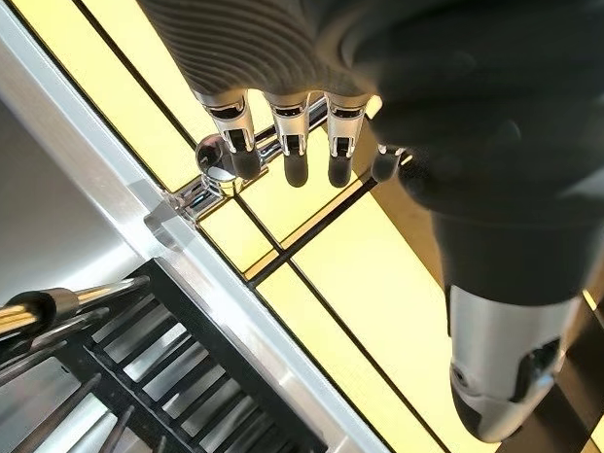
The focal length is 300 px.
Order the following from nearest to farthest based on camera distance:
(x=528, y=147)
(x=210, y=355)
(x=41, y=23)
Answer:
(x=528, y=147)
(x=210, y=355)
(x=41, y=23)

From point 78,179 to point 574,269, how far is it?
5.91 inches

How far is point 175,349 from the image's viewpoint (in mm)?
119

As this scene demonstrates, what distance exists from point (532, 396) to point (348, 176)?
99 millimetres

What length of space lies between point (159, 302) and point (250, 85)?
0.08 m

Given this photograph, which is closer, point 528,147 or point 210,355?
point 528,147

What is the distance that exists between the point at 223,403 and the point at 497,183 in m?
0.13

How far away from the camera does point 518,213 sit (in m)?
0.04

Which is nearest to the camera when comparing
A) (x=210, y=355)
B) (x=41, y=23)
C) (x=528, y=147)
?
(x=528, y=147)

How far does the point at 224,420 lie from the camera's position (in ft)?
0.41

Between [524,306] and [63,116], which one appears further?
[63,116]

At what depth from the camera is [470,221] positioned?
0.04m

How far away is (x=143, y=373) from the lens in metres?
0.13

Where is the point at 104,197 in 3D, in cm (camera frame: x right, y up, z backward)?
(-8.1, 1.2, -13.0)

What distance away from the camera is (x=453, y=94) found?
0.04 metres

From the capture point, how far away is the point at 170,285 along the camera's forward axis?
0.11 m

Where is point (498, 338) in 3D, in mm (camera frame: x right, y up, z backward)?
(36, -20, -54)

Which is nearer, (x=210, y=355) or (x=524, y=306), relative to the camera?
(x=524, y=306)

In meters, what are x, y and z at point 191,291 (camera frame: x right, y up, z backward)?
(-0.042, -0.025, -0.118)

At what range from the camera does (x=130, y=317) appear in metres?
0.12

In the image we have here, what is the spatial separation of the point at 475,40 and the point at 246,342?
0.364 feet

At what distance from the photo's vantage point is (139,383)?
0.13m
